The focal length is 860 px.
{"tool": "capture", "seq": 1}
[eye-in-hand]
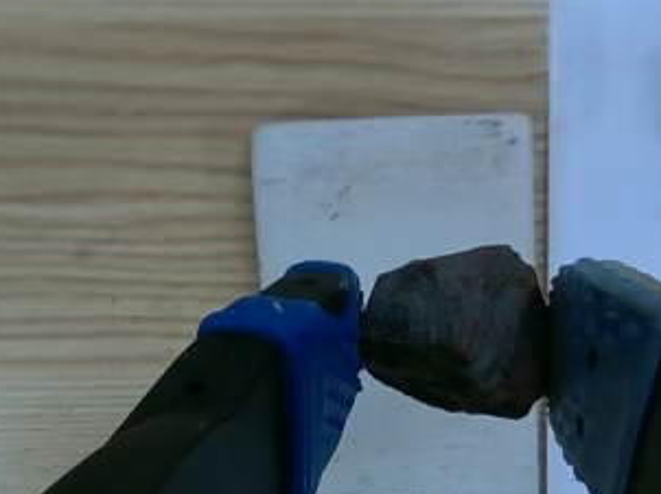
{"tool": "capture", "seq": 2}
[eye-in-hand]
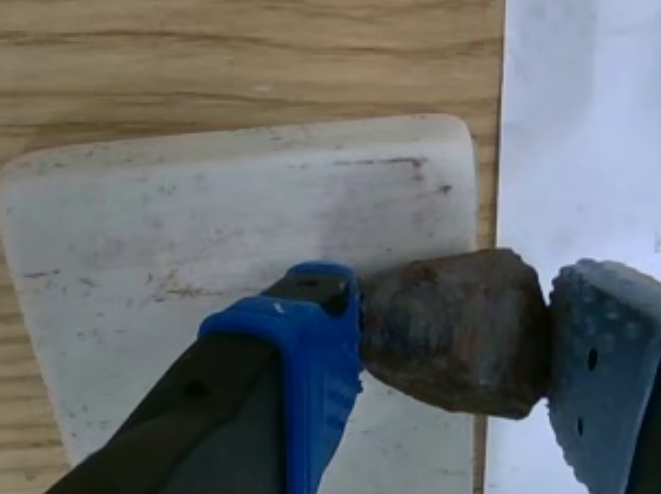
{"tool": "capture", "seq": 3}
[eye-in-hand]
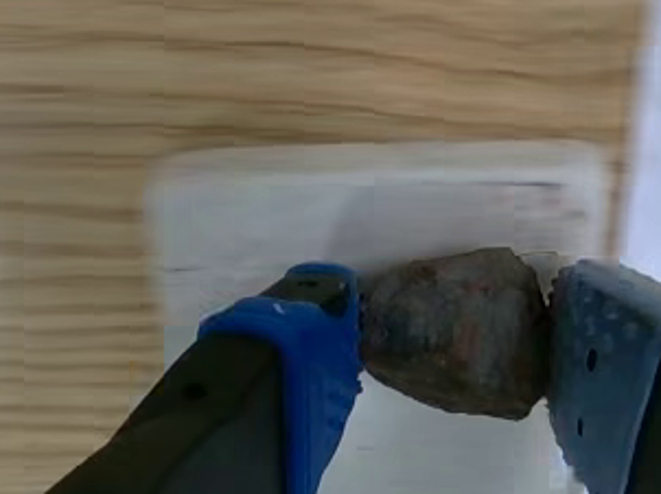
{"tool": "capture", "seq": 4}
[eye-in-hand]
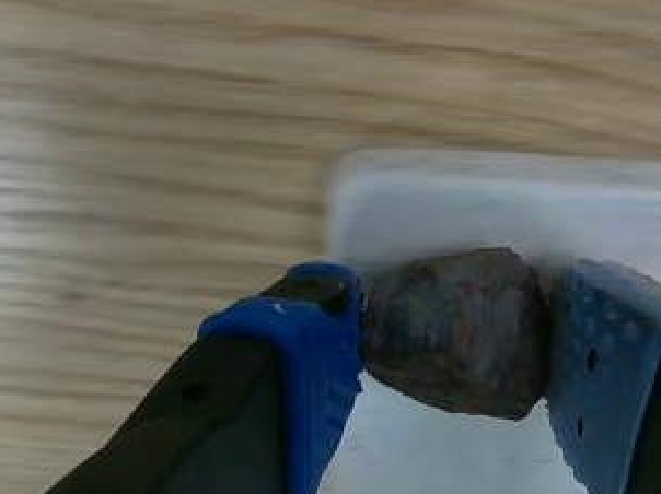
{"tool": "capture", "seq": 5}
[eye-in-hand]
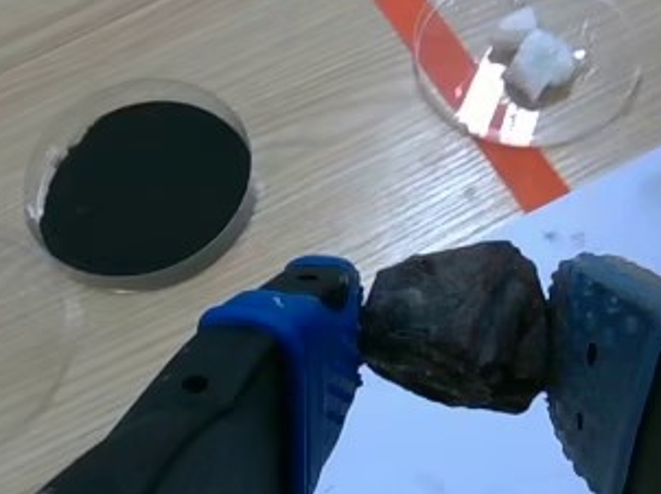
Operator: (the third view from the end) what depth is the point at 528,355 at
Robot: Approximately 13.4cm.
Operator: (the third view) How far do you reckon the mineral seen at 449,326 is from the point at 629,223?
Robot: Close to 3.1cm.
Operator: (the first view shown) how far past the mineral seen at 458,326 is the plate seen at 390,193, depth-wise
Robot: 6.2cm, approximately.
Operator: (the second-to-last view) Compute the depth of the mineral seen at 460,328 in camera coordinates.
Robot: 13.0cm.
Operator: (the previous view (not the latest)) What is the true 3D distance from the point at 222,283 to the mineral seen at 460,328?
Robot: Close to 3.8cm.
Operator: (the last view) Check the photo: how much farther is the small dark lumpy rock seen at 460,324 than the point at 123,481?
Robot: Roughly 4.7cm.
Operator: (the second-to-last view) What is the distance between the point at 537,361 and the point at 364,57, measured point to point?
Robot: Best guess: 5.4cm.
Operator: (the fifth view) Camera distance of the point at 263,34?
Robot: Around 37.3cm.
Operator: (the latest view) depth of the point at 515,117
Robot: 33.8cm.
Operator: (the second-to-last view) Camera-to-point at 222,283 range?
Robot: The camera is 13.8cm from the point at 222,283.
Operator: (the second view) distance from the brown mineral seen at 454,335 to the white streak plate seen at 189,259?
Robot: About 4.2cm apart.
